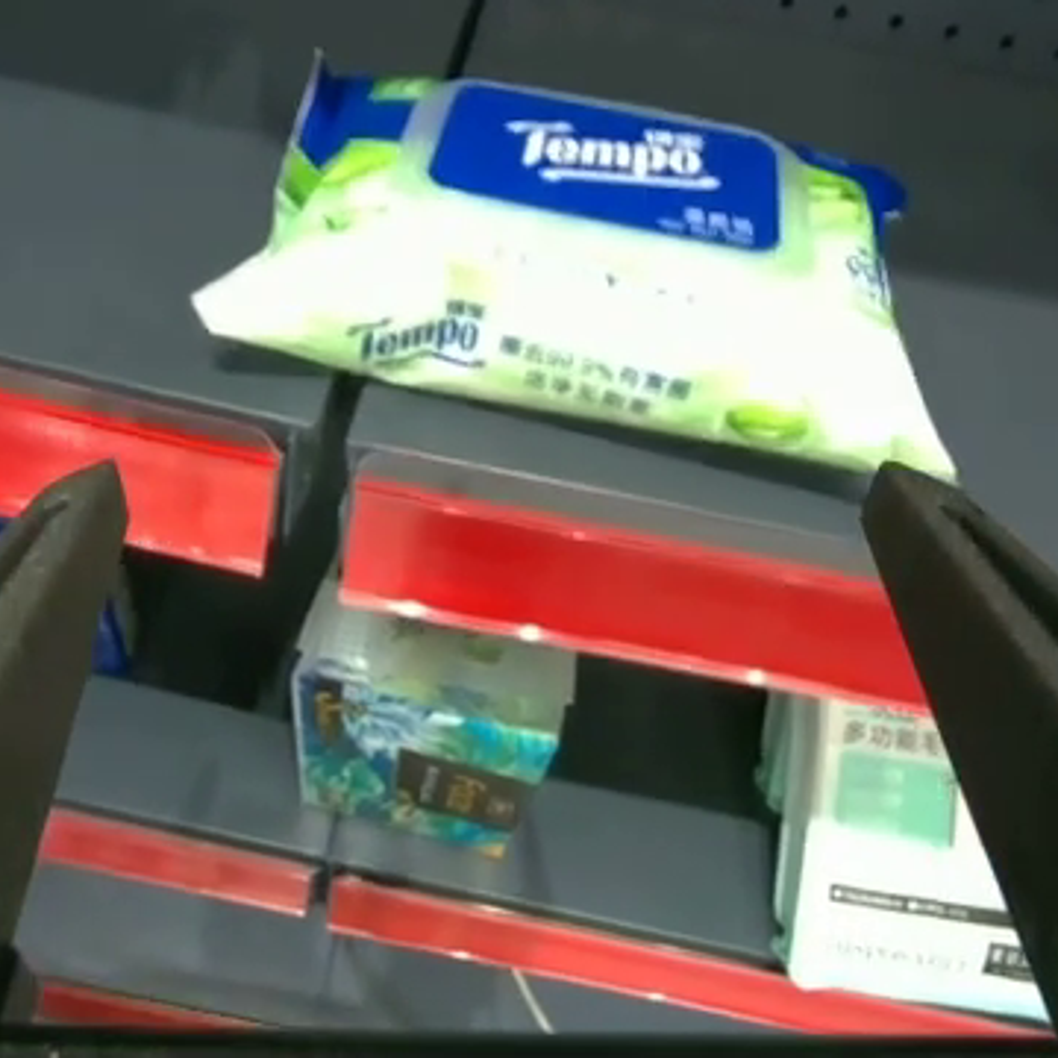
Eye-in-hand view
| the wipes pack near (x=548, y=251) length | 178 mm. |
| front-most of the wipes pack near (x=548, y=251), the green patterned box near (x=430, y=703) | The wipes pack. |
